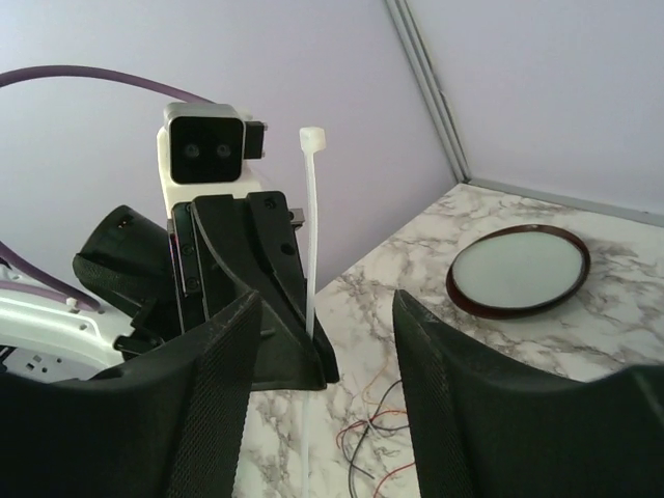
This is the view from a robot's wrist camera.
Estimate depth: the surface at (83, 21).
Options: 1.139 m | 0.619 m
0.619 m
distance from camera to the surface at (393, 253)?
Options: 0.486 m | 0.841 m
0.841 m
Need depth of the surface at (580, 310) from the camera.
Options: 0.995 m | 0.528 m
0.528 m
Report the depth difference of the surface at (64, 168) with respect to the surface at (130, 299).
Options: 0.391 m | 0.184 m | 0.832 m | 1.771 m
0.391 m
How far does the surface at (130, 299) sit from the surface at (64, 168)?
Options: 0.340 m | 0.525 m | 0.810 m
0.525 m
